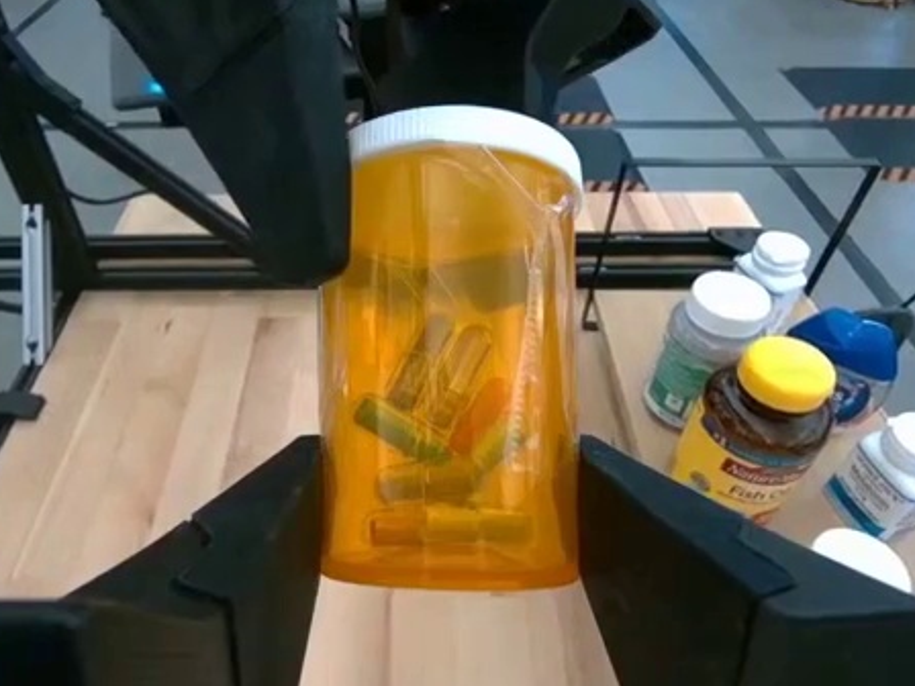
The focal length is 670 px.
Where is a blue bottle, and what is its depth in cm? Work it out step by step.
Location: (854, 339)
Endpoints: (828, 309), (879, 407)
Size in pixels = √((879 − 828)² + (407 − 309)²) = 110 px
True size ≈ 7.9 cm
Distance from the camera = focal length × true size ÷ size in pixels = 670 × 7.9 ÷ 110 = 48.1 cm
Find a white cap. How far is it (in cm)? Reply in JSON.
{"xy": [840, 540], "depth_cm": 34.1}
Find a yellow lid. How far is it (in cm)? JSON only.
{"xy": [787, 370], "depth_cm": 37.0}
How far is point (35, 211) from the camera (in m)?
0.634
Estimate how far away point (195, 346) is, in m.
0.647
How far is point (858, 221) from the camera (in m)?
2.255
